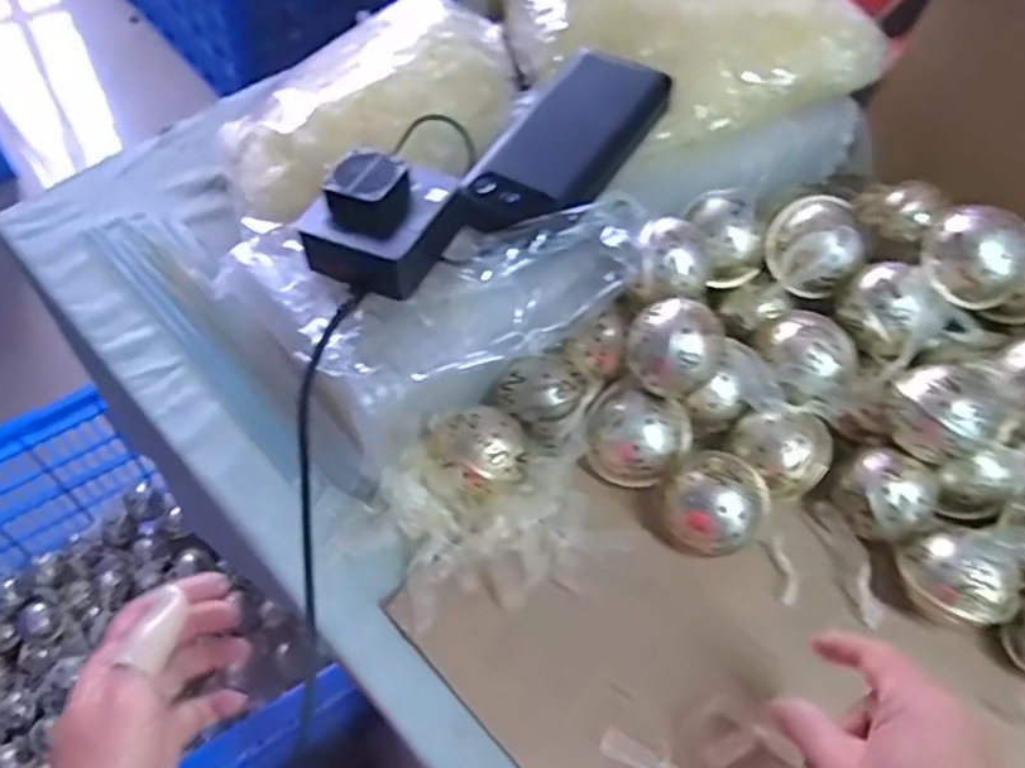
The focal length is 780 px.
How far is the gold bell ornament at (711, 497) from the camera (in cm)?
44.6
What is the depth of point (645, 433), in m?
0.45
